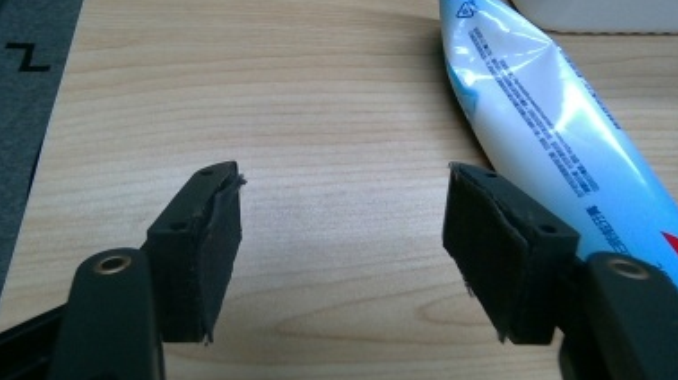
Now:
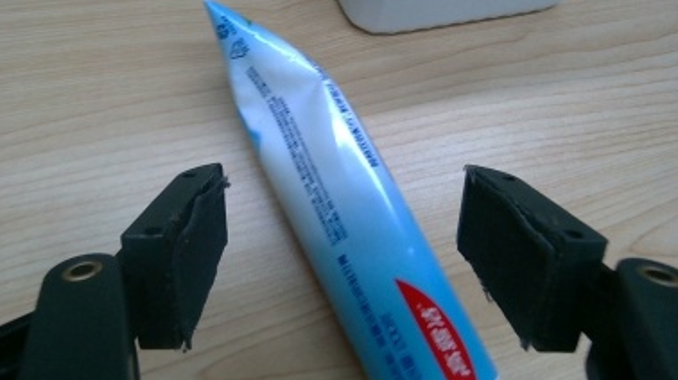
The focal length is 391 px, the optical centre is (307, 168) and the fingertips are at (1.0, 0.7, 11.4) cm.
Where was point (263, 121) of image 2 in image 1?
[480, 80]
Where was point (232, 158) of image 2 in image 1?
[426, 117]
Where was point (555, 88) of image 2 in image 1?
out of view
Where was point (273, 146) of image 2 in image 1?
[495, 103]
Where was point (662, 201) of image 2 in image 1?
out of view
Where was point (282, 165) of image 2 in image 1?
[508, 121]
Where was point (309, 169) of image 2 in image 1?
[544, 125]
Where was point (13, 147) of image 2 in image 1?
[218, 74]
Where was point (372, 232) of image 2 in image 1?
[624, 187]
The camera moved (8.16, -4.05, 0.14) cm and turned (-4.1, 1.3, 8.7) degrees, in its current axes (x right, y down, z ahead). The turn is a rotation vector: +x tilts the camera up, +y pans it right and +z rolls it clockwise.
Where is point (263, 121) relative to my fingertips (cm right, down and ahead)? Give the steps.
Same point in image 1: (480, 80)
Lens distortion: small
With the camera's turn undone = (480, 80) rotated by (4.1, -1.3, -8.7) degrees = (456, 26)
Disparity in x = 456 - 263 = 193 px
Pixels from centre = 456 - 307 = 149 px
Depth = (focal length × move right - pixels from centre × move ahead) / disparity = (391 × 8.16 - 149 × 0.14) / 193 = (3190.56 - 20.86) / 193 = 3169.7 / 193 = 16.4 cm
Right of the camera = (x - centre x) × depth / focal length = (263 - 307) × 16.4 / 391 = -1.8 cm
Down from the camera = (y - centre y) × depth / focal length = (121 - 168) × 16.4 / 391 = -2.0 cm
From the fingertips = (right, down, depth) - fingertips = (-1.8, -2.0, 16.4) - (1.0, 0.7, 11.4) = (-2.8, -2.7, 5.0) cm
Between the fingers? no
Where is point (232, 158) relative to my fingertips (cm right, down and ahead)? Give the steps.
Same point in image 1: (426, 117)
Lens distortion: small
With the camera's turn undone = (426, 117) rotated by (4.1, -1.3, -8.7) degrees = (407, 72)
Disparity in x = 407 - 232 = 175 px
Pixels from centre = 407 - 307 = 100 px
Depth = (focal length × move right - pixels from centre × move ahead) / disparity = (391 × 8.16 - 100 × 0.14) / 175 = (3190.56 - 14) / 175 = 3176.56 / 175 = 18.2 cm
Right of the camera = (x - centre x) × depth / focal length = (232 - 307) × 18.2 / 391 = -3.5 cm
Down from the camera = (y - centre y) × depth / focal length = (158 - 168) × 18.2 / 391 = -0.5 cm
From the fingertips = (right, down, depth) - fingertips = (-3.5, -0.5, 18.2) - (1.0, 0.7, 11.4) = (-4.5, -1.2, 6.8) cm
Between the fingers? no
